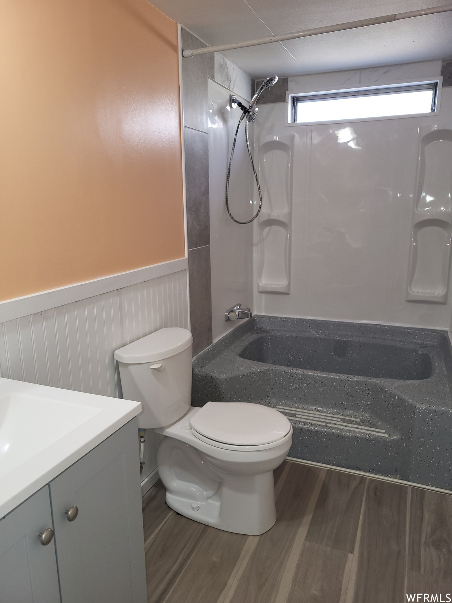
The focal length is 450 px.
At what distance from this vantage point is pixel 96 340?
174cm

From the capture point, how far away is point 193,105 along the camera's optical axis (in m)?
2.29

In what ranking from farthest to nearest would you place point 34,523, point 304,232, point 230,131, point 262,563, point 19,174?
point 304,232
point 230,131
point 262,563
point 19,174
point 34,523

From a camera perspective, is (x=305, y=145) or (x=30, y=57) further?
(x=305, y=145)

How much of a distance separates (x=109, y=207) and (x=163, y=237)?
425 mm

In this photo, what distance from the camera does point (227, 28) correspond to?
85.9 inches

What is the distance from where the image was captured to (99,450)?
1.05 m

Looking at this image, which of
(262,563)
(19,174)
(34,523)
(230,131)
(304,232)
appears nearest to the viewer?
(34,523)

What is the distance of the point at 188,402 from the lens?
205 centimetres

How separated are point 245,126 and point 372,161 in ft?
2.90

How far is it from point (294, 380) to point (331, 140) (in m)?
1.70

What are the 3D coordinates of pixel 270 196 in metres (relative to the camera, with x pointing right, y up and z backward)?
(0.33, 0.77, -3.32)

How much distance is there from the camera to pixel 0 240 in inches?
51.1

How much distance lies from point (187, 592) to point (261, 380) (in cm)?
111

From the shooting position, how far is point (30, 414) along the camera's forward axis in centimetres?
116

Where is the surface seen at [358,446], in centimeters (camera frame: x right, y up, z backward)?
(65, -71, -222)

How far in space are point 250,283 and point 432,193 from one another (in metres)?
1.38

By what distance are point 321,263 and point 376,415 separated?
1303 millimetres

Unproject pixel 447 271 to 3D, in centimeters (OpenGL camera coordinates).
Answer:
(149, 20, -303)

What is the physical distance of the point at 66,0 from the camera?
1.47 meters

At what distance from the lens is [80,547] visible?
3.36ft

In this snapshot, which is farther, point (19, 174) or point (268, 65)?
point (268, 65)
